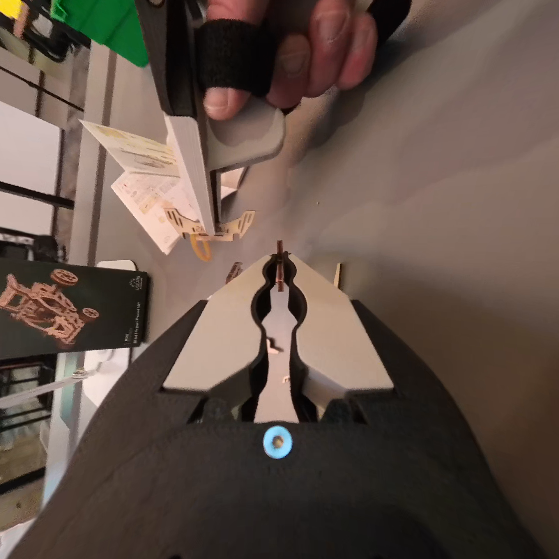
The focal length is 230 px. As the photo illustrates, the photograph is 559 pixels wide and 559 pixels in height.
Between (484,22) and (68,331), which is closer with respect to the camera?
(484,22)

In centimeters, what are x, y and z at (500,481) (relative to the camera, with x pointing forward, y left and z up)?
(10.1, -9.5, -8.7)

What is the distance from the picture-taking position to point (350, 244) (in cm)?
14.9

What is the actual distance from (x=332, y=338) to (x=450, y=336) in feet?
0.253

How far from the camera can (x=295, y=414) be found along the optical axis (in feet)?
0.533

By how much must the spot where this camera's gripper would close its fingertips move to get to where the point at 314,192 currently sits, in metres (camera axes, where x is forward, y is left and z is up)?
(0.017, -0.025, 0.047)

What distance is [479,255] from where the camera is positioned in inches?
4.39

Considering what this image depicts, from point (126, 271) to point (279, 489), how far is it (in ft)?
0.992

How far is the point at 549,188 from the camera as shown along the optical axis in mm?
100

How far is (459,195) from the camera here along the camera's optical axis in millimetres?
118

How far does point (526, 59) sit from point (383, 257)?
106 millimetres

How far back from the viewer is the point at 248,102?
0.120 metres

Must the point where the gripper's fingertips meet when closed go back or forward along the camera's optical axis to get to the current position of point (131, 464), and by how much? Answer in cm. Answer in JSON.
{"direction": "back", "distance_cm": 10.6}

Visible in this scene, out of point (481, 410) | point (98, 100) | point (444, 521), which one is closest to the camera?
point (444, 521)

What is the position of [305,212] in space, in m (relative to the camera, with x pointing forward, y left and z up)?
(0.171, -0.019, 0.049)

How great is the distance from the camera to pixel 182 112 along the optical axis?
0.106 meters

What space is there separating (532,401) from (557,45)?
0.153 meters

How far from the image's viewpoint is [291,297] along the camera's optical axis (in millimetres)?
105

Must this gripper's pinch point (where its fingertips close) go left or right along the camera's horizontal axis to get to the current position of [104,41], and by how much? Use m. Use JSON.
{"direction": "left", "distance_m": 0.242}

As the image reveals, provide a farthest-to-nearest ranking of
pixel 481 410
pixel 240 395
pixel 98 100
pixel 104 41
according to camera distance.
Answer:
pixel 98 100 → pixel 104 41 → pixel 481 410 → pixel 240 395

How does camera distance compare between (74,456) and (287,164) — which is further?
(287,164)

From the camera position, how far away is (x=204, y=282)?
9.28 inches

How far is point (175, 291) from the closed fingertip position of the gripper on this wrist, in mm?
165

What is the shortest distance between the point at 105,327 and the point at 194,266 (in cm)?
12.8

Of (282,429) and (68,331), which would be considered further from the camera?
(68,331)

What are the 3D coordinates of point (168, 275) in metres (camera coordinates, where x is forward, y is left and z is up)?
(0.277, 0.132, 0.005)
